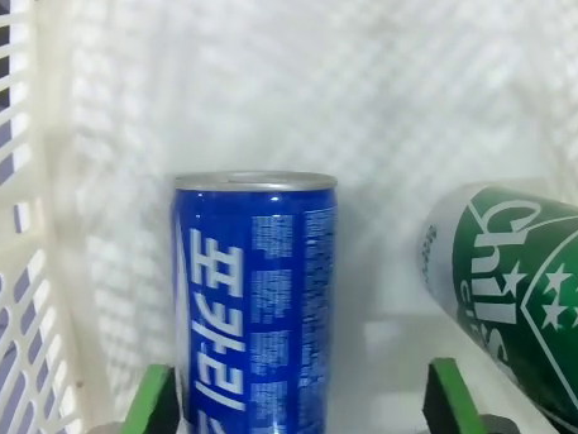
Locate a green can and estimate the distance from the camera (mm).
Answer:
(555, 318), 81 mm

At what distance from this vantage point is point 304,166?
16.7 centimetres

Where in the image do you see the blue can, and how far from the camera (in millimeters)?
(253, 344), 117 millimeters

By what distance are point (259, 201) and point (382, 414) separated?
0.125m

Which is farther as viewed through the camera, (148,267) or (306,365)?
(148,267)

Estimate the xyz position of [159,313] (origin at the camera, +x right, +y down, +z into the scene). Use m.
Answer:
(-0.051, 0.037, 0.173)

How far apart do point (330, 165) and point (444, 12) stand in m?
0.076

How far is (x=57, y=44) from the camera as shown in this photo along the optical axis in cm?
15.2

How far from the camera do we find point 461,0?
158 mm

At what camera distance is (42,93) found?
0.152 meters

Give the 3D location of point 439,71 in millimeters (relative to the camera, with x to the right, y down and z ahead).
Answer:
(57, -56, 162)

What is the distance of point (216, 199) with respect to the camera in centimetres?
11.4

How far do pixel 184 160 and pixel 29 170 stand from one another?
5.7 cm

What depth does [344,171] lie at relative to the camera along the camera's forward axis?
168 mm

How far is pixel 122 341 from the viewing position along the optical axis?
17.4cm

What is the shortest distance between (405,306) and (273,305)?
80mm

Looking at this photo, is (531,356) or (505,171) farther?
(505,171)

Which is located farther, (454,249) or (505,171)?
(505,171)

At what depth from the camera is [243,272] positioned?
11.4 centimetres
